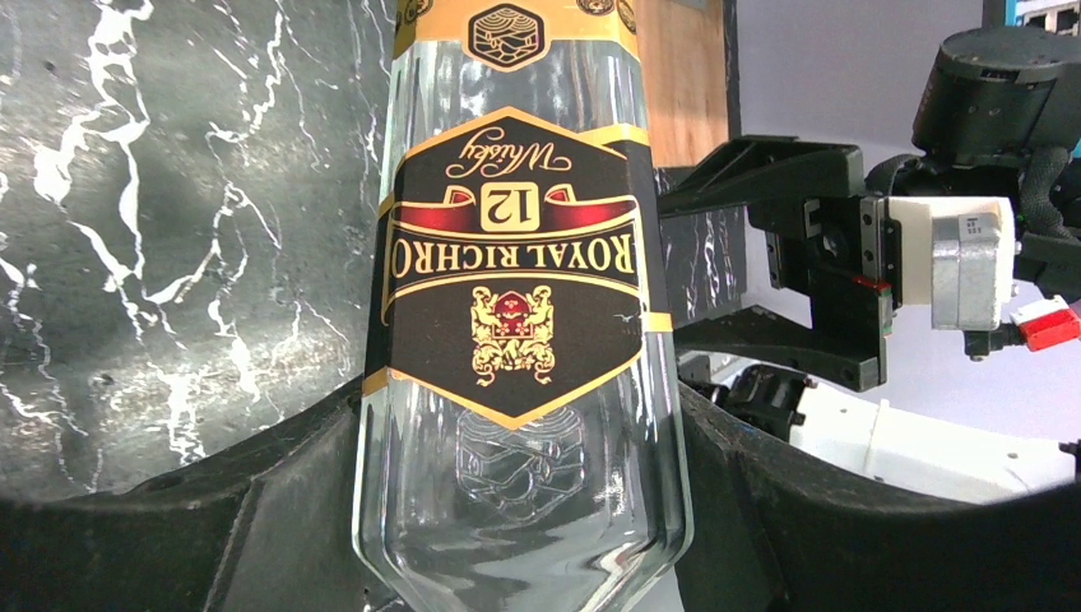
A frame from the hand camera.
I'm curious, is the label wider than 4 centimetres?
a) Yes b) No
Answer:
a) Yes
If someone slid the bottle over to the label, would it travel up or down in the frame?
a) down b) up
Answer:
b) up
